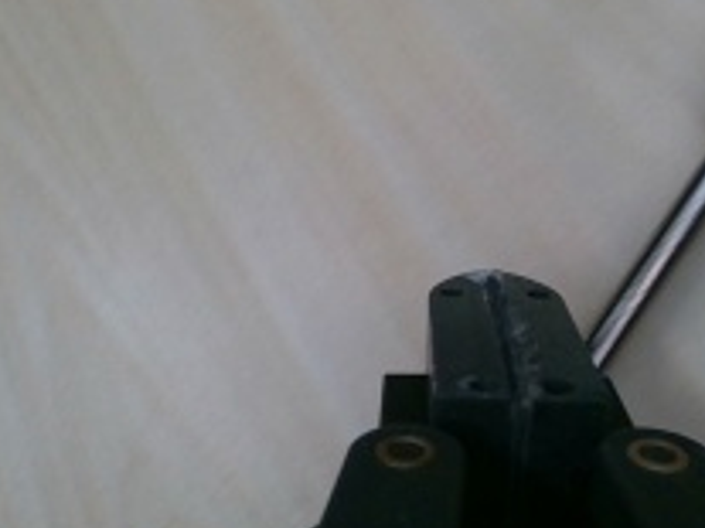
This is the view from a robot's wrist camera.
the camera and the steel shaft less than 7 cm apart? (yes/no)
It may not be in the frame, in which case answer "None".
No
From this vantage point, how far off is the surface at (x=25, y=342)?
About 15.9 cm
